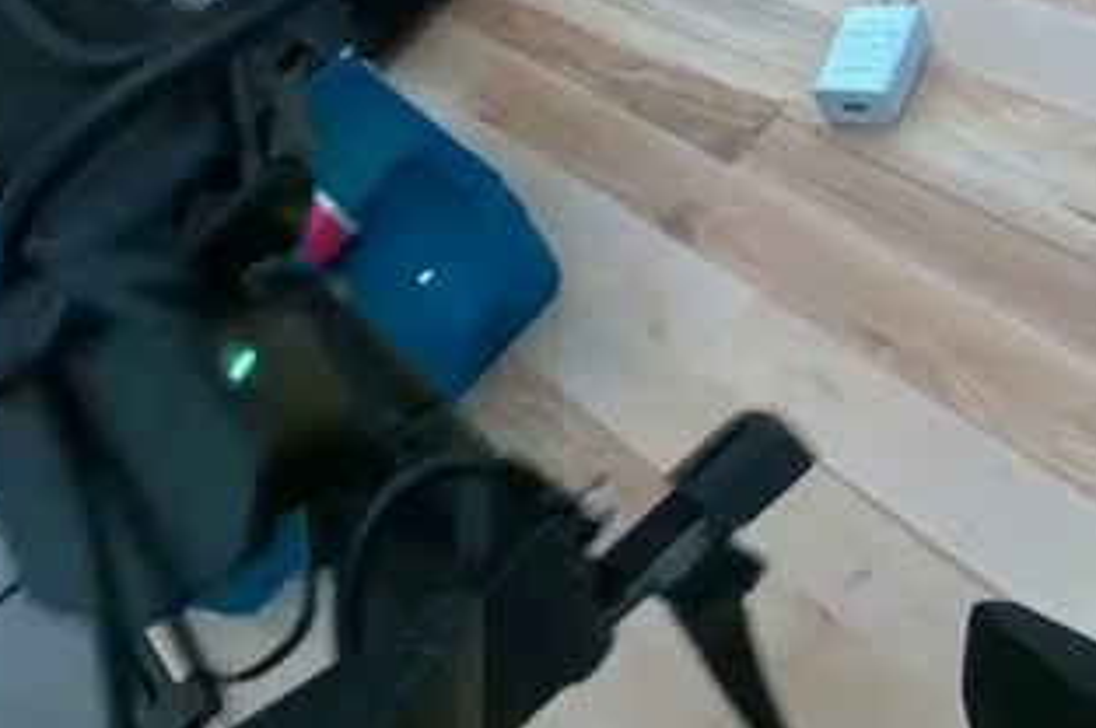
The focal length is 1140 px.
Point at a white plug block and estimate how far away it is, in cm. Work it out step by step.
Position in the image: (873, 64)
Opposite edges: (848, 123), (898, 4)
Apparent span = sqrt((898 - 848)^2 + (123 - 4)^2) = 129 px
Actual span ≈ 5.6 cm
Depth = focal length * actual span / apparent span = 1140 * 5.6 / 129 = 49.5 cm
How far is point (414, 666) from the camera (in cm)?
8.7
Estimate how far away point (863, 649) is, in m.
0.408
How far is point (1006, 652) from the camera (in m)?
0.096
